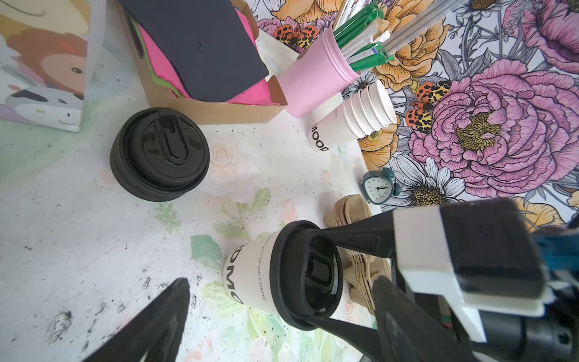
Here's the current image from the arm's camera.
If I put my fingers on the right side of the black lid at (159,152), from the camera's view, are they between the black lid and the white paper cup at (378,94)?
Yes
Does the white paper cup fall inside the left half of the frame?
No
Suppose a robot must pull the black lid, not push it, so it ends up further off-centre in the image. Which side of the black lid should the gripper hold, right or left?
Left
Suppose one were moved onto the camera's line of sight to the other, both keeping their distances. Which of the black lid or the white paper cup would be blocked?
The white paper cup
